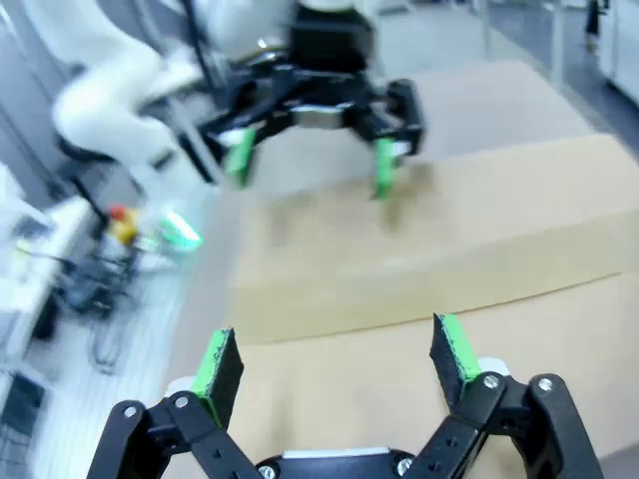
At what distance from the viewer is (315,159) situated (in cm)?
54.2

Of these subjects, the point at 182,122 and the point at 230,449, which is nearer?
the point at 230,449

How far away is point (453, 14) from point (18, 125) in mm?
4272

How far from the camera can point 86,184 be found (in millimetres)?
2419

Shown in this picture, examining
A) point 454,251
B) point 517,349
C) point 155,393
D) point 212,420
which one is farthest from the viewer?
point 155,393

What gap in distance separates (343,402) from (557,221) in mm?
182

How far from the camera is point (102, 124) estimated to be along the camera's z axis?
46.3 cm

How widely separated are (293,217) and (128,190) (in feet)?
8.492

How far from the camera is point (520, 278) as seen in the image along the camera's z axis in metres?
0.194

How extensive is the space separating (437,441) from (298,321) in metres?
0.160

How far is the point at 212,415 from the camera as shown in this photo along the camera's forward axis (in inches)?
4.12

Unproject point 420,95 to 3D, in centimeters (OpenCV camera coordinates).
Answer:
(17.7, -26.8, 58.7)

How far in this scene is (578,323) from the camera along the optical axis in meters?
0.161

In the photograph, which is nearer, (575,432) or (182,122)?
(575,432)

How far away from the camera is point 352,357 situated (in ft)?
0.660

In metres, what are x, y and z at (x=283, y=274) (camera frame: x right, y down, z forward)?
(-0.027, 0.020, 0.258)

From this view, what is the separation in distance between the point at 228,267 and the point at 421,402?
1.059 ft

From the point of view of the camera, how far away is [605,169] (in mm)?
224

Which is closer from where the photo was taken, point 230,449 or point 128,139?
point 230,449

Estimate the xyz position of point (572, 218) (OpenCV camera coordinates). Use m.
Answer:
(0.173, -0.020, 0.207)

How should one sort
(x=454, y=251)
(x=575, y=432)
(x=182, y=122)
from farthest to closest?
(x=182, y=122)
(x=454, y=251)
(x=575, y=432)

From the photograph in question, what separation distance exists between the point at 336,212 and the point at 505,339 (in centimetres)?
16.0

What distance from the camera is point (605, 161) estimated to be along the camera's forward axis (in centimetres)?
22.9
